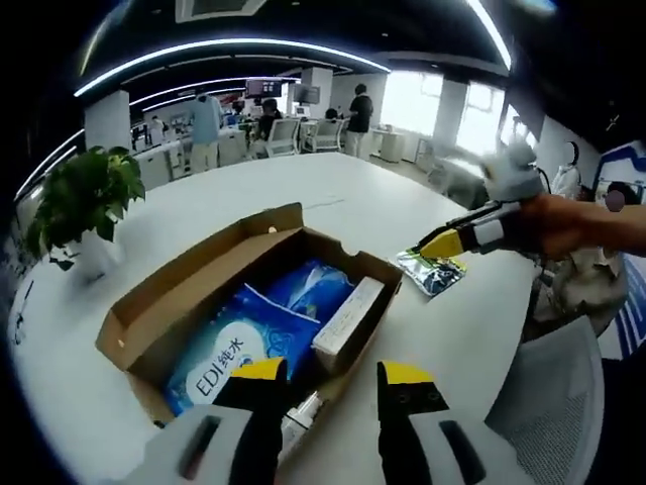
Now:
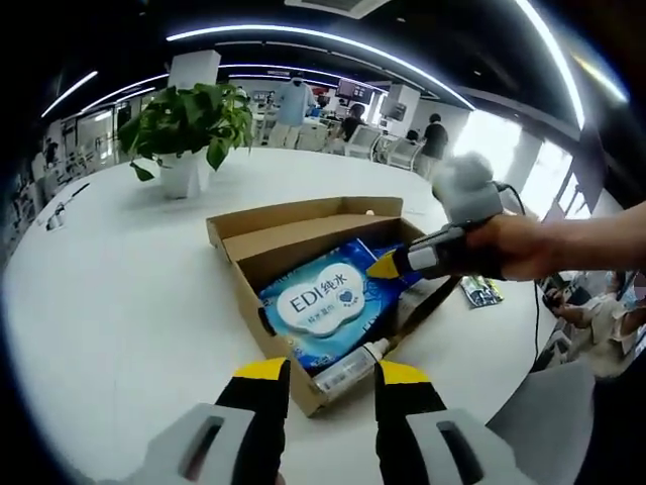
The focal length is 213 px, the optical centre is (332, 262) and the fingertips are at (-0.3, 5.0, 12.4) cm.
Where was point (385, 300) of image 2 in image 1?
[294, 353]
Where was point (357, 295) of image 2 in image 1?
[258, 359]
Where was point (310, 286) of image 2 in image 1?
[208, 363]
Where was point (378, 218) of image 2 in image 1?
[280, 236]
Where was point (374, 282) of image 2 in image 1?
[277, 332]
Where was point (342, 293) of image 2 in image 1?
[242, 362]
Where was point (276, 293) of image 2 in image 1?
[181, 380]
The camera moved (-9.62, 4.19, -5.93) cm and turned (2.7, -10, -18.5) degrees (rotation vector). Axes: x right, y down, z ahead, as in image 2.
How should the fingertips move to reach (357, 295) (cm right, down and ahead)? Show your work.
Match in image 1: (258, 359)
Lens distortion: too large to triangulate
Estimated depth: about 25.0 cm
Right of the camera = (x - centre x) * depth / focal length = (357 - 332) * 25.0 / 213 = 2.9 cm
Down from the camera = (y - centre y) * depth / focal length = (295 - 262) * 25.0 / 213 = 3.9 cm
Offset = (right, down, depth) - fingertips = (2.9, 3.9, 25.0) - (-0.3, 5.0, 12.4) = (3.2, -1.1, 12.6) cm
Would closing now pinch that exact spot? no
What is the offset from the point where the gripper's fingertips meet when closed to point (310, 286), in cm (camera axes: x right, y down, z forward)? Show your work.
Match in image 1: (208, 363)
Lens distortion: too large to triangulate
Estimated depth: about 25.1 cm
Right of the camera = (x - centre x) * depth / focal length = (310 - 332) * 25.1 / 213 = -2.6 cm
Down from the camera = (y - centre y) * depth / focal length = (286 - 262) * 25.1 / 213 = 2.8 cm
Offset = (right, down, depth) - fingertips = (-2.6, 2.8, 25.1) - (-0.3, 5.0, 12.4) = (-2.3, -2.2, 12.7) cm
Would closing now pinch that exact spot? no
